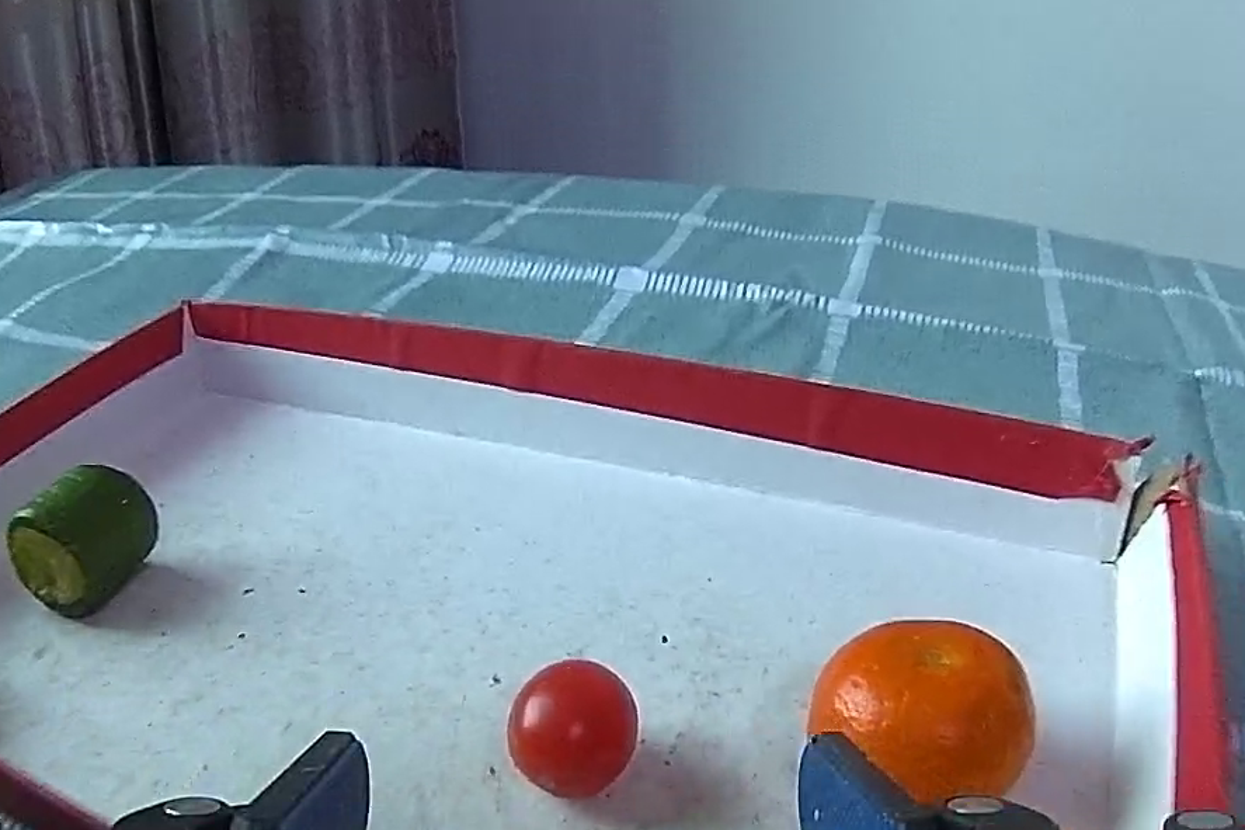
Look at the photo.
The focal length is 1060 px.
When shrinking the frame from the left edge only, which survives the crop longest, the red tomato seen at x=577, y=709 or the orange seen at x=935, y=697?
The orange
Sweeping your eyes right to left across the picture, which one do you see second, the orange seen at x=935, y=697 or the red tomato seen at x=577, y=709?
The red tomato
